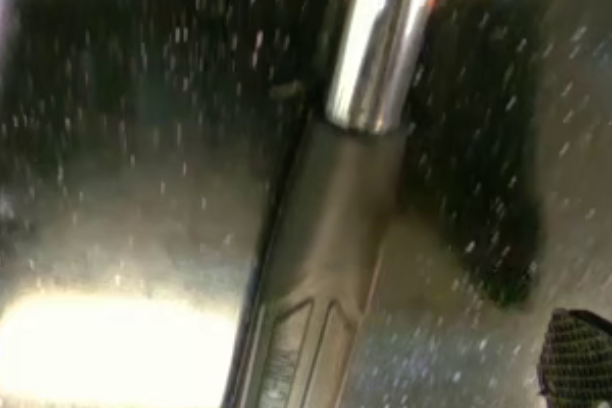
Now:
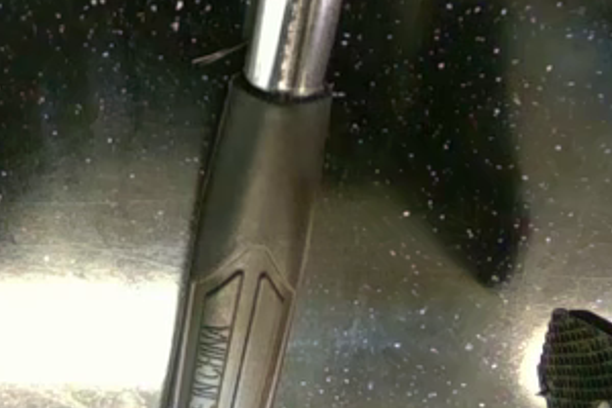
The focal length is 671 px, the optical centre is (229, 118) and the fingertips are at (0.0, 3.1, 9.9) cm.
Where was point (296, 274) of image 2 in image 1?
[364, 303]
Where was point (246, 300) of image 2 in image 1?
[315, 326]
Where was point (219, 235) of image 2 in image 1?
[291, 263]
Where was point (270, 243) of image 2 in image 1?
[341, 273]
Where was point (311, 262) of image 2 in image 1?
[376, 291]
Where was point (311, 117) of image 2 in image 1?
[386, 153]
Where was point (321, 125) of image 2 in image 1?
[396, 161]
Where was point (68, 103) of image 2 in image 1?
[140, 125]
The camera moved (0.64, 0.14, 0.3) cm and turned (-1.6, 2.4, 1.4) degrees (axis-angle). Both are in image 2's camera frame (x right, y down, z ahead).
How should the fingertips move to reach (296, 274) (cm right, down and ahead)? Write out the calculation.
In image 1: (364, 303)
Lens distortion: small
Corrected for the turn = (364, 303) rotated by (1.6, -2.4, -1.4) degrees = (338, 279)
Disparity in x = 338 - 296 = 42 px
Pixels from centre = 338 - 229 = 109 px
Depth = (focal length · move right - pixels from centre · move ahead) / disparity = (671 · 0.64 - 109 · 0.3) / 42 = (429.44 - 32.7) / 42 = 396.74 / 42 = 9.4 cm
Right of the camera = (x - centre x) · depth / focal length = (296 - 229) · 9.4 / 671 = 0.9 cm
Down from the camera = (y - centre y) · depth / focal length = (274 - 118) · 9.4 / 671 = 2.2 cm
From the fingertips = (right, down, depth) - fingertips = (0.9, 2.2, 9.4) - (0.0, 3.1, 9.9) = (0.9, -0.9, -0.5) cm
Would closing now pinch that exact spot? maybe
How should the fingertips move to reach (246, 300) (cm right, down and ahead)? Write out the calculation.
In image 1: (315, 326)
Lens distortion: small
Corrected for the turn = (315, 326) rotated by (1.6, -2.4, -1.4) degrees = (291, 303)
Disparity in x = 291 - 246 = 45 px
Pixels from centre = 291 - 229 = 62 px
Depth = (focal length · move right - pixels from centre · move ahead) / disparity = (671 · 0.64 - 62 · 0.3) / 45 = (429.44 - 18.6) / 45 = 410.84 / 45 = 9.1 cm
Right of the camera = (x - centre x) · depth / focal length = (246 - 229) · 9.1 / 671 = 0.2 cm
Down from the camera = (y - centre y) · depth / focal length = (300 - 118) · 9.1 / 671 = 2.5 cm
From the fingertips = (right, down, depth) - fingertips = (0.2, 2.5, 9.1) - (0.0, 3.1, 9.9) = (0.2, -0.6, -0.8) cm
Would closing now pinch that exact spot? yes
